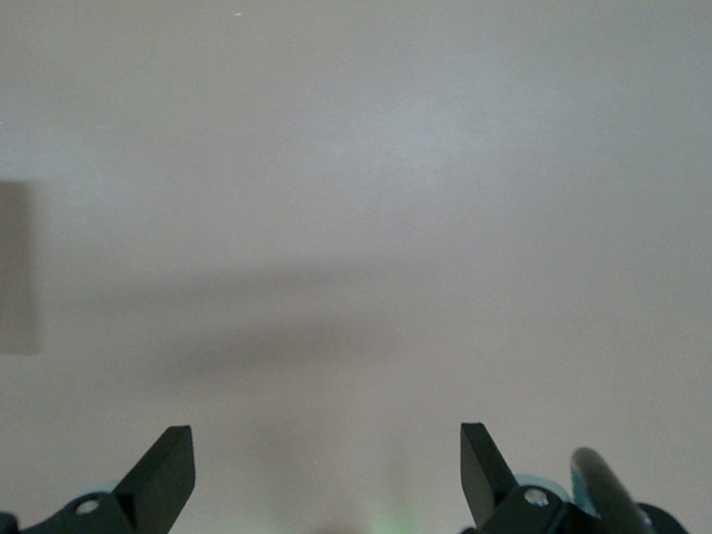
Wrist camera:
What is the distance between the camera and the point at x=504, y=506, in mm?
105 millimeters
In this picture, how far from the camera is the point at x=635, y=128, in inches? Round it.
24 inches
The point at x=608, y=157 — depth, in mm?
607 millimeters
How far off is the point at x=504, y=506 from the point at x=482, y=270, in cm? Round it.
55 centimeters
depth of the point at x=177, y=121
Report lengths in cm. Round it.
62 centimeters
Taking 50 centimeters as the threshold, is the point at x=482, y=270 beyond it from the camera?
yes
